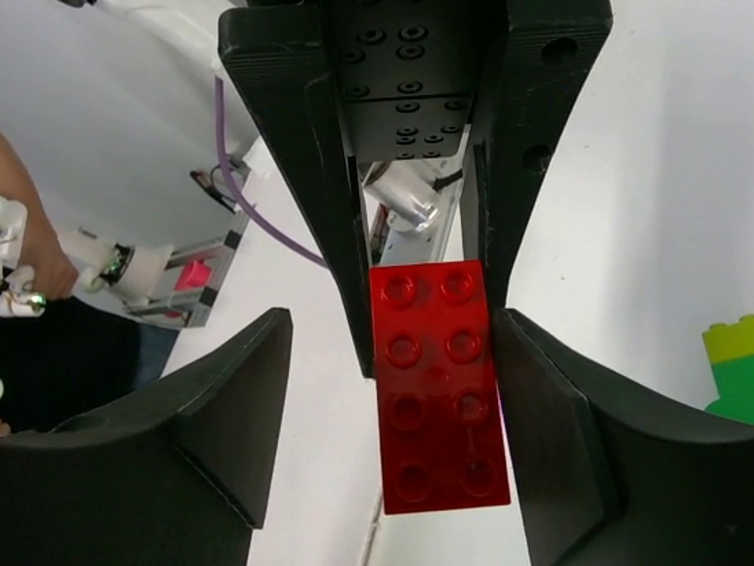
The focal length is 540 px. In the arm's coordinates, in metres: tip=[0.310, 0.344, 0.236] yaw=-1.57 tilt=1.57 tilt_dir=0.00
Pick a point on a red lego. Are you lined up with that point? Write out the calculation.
Red lego: at (443, 459)
Where the gripper would land if lowered straight down: (390, 320)
Offset right in the image ≈ 0.003 m
Offset up in the image ≈ -0.035 m
Image right, in the arm's axes = (cos(yaw), sin(yaw)) = (cos(-1.57), sin(-1.57)) = (0.001, -1.000)
Image up, in the arm's axes = (-sin(yaw), cos(yaw)) = (1.000, 0.001)
Move = offset right · image right + offset up · image up = 0.003 · (0.001, -1.000) + (-0.035) · (1.000, 0.001) = (-0.035, -0.003) m
New position = tip + move = (0.310, 0.344) + (-0.035, -0.003) = (0.275, 0.341) m
Distance to move = √((-0.035)² + (-0.003)²) = 0.035 m
Lined up (within 0.02 m)? 0.035 ≥ 0.02, so no
